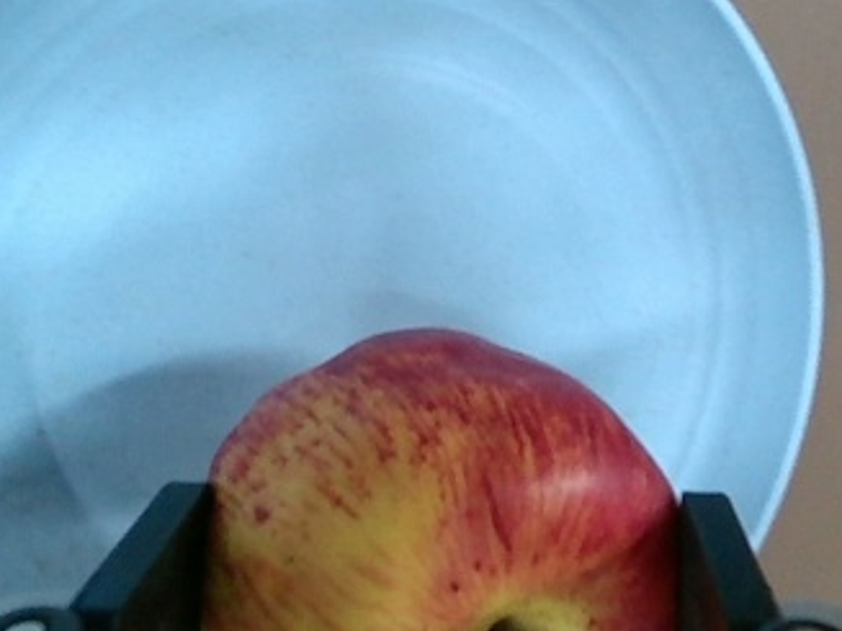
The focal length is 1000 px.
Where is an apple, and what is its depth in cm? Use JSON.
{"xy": [441, 565], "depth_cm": 12.6}
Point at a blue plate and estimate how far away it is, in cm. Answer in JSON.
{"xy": [63, 181], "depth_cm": 17.1}
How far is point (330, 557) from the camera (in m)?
0.126
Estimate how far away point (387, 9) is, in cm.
19.0
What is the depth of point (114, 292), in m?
0.180
